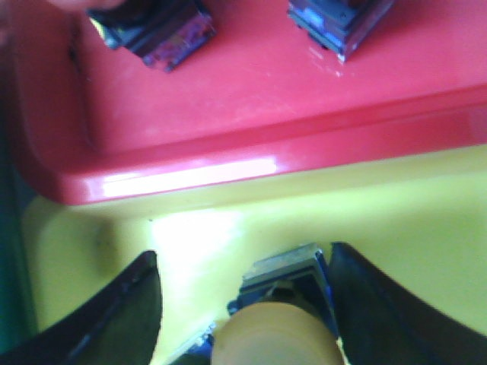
Prompt: If a pan meant to centre the yellow tray near x=412, y=213 went the right way but far too far, which edge of the view would the yellow tray near x=412, y=213 drift toward, right or left?
Response: Left

Prompt: A puck slides from the yellow tray near x=412, y=213 horizontally toward the left border of the image. Will it go over the image's central vertical line?
Response: Yes

